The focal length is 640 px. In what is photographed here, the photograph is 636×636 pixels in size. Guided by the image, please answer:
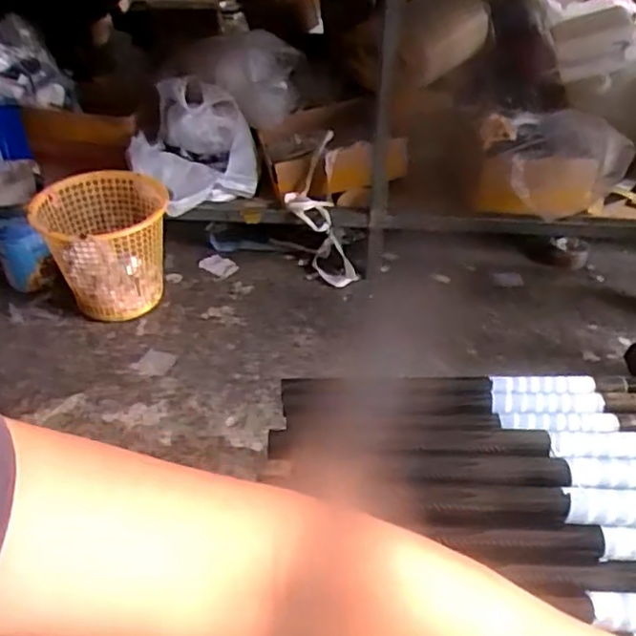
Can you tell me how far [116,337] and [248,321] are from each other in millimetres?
293

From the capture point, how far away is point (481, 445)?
45.8 cm

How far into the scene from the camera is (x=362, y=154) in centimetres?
152.9

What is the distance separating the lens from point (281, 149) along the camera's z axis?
1654 mm

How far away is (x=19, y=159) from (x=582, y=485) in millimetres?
1419

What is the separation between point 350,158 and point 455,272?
41.5 centimetres

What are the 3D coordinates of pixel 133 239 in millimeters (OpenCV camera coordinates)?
(-375, -160, 1293)

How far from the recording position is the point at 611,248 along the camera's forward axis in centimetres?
166.5

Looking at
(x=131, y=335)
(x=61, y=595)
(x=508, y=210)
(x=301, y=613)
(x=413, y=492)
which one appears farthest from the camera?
(x=508, y=210)

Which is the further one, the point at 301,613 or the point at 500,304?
the point at 500,304

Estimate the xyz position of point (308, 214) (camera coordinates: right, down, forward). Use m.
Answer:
(-0.021, -0.237, 1.455)

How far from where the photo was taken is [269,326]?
145.0 cm

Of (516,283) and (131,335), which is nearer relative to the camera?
(131,335)

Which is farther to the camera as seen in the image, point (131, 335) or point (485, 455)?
point (131, 335)

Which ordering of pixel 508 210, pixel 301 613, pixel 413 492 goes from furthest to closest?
pixel 508 210
pixel 413 492
pixel 301 613

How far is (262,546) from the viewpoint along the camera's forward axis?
0.895 ft

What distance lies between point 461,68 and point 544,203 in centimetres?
67.2

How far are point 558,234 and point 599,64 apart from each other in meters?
0.467

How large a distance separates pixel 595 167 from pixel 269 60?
2.632 feet

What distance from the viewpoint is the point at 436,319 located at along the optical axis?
1.579m

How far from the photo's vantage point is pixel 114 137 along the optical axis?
157.1 cm

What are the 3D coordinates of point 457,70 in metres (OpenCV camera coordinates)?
(0.434, -0.769, 1.976)

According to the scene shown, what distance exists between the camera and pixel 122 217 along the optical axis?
1.453 metres
